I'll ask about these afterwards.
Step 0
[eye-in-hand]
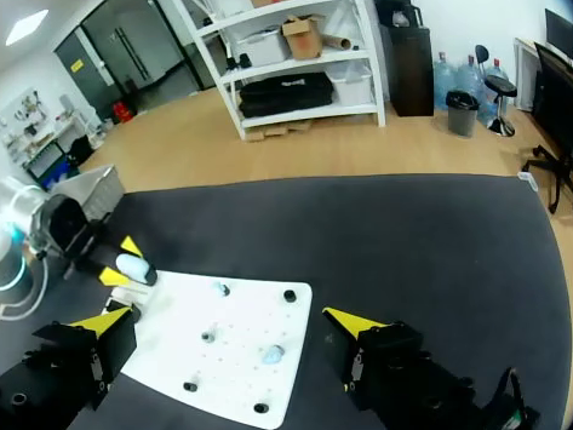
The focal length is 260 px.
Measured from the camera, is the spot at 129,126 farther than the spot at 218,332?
Yes.
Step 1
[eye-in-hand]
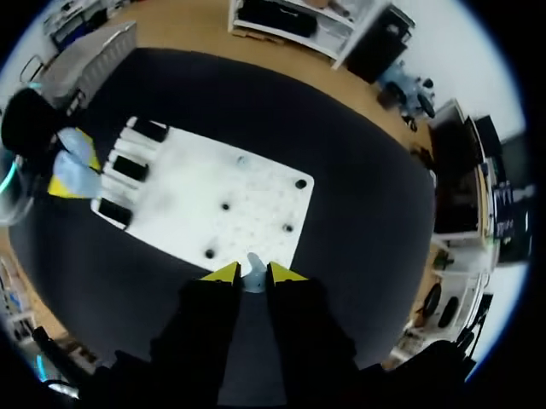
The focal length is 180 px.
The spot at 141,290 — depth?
0.2 m.
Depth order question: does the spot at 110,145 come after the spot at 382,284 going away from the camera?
No.
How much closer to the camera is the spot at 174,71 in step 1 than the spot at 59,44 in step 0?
2.0 m.
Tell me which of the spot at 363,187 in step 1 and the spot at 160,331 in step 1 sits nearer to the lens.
The spot at 160,331 in step 1.
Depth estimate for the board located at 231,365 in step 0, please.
0.2 m.
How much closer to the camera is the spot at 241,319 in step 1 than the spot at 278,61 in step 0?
1.3 m.
